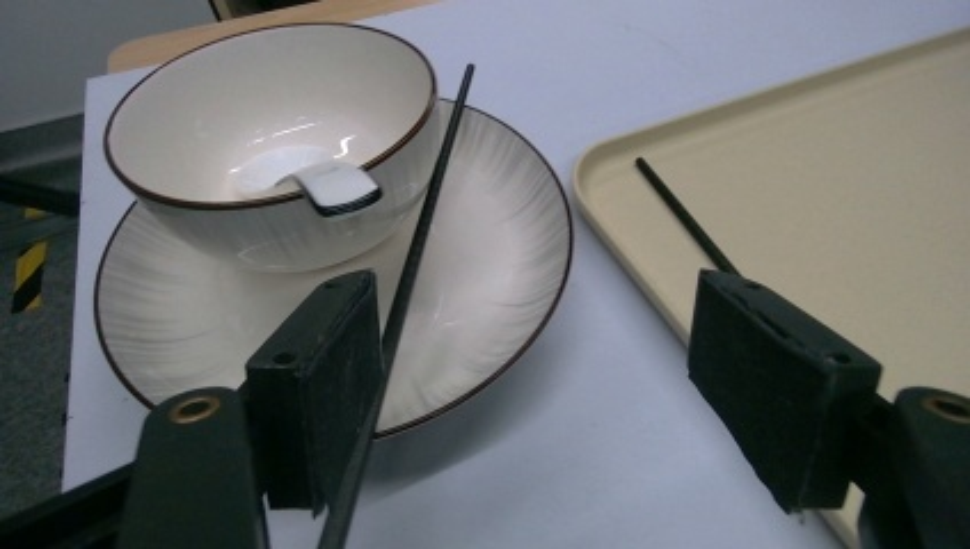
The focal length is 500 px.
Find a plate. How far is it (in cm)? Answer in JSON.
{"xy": [191, 312], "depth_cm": 19.6}
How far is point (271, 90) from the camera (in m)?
0.21
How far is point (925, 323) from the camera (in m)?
0.20
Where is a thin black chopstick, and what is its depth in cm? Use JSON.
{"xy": [682, 213], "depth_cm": 23.2}
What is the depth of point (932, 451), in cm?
5.5
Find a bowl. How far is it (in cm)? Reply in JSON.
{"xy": [291, 97], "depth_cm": 21.8}
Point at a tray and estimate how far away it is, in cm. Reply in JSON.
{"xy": [817, 170], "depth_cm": 25.4}
